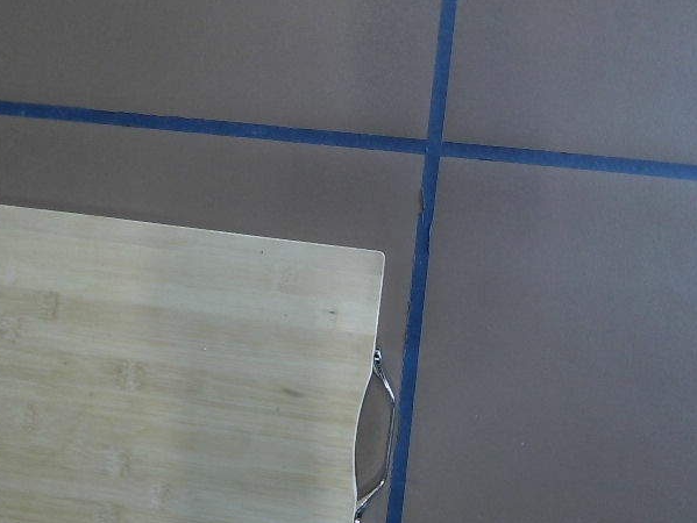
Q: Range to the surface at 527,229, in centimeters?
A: 36.5
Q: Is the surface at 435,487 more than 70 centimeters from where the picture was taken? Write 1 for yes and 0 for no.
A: 0
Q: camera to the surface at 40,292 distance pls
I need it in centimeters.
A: 36.7
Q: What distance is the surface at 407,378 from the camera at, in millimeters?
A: 366
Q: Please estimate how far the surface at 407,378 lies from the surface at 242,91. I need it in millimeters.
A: 230
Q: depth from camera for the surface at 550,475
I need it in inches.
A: 14.2
